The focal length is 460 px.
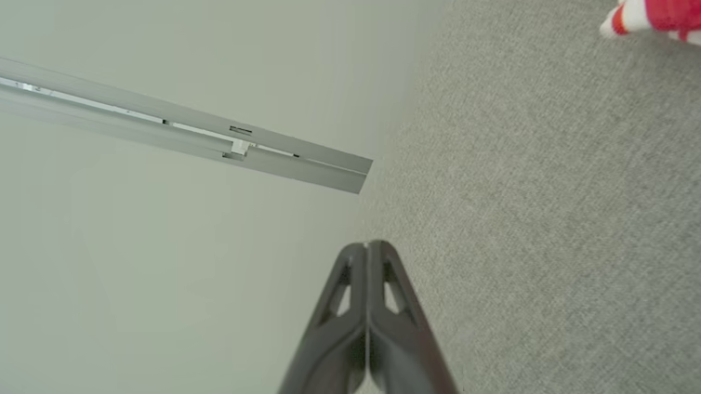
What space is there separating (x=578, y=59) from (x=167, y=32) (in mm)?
631

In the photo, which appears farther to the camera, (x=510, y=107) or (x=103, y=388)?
(x=103, y=388)

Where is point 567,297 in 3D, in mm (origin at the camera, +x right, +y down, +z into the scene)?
(82, 38, 172)

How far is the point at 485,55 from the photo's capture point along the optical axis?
0.883 ft

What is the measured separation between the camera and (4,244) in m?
0.80

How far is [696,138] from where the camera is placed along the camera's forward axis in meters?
0.14

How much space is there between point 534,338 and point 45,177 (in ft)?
2.71

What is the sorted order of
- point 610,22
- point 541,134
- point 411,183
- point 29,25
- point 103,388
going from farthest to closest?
point 103,388 > point 29,25 > point 411,183 > point 541,134 > point 610,22

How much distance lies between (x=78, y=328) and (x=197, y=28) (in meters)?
0.65

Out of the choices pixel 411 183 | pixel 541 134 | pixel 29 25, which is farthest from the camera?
pixel 29 25

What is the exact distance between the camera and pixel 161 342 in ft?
3.16

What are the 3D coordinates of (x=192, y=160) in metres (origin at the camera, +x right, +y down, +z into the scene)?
(-0.267, -0.062, 0.783)

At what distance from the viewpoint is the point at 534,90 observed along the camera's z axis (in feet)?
0.71

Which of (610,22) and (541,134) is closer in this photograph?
(610,22)

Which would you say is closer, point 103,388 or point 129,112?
point 129,112

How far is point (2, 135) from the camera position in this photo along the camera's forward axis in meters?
0.72

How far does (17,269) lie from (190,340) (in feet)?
1.16

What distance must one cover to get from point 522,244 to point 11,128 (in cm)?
80.9

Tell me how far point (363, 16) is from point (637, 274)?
63.0 centimetres

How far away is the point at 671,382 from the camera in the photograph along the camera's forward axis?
13.1cm

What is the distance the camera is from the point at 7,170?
74.5 centimetres

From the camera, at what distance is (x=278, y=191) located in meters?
0.83

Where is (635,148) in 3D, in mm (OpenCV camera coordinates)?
(100, -17, 160)
